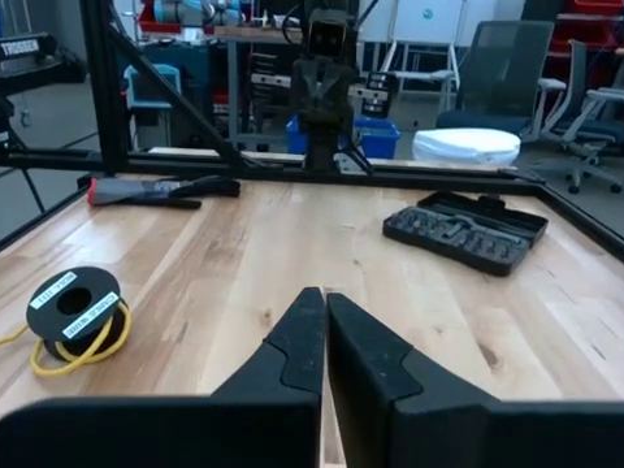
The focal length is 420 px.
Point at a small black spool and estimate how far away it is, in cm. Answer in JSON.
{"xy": [73, 304], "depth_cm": 32.4}
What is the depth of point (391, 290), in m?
0.428
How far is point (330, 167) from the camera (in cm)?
72.2
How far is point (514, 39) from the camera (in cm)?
262.4
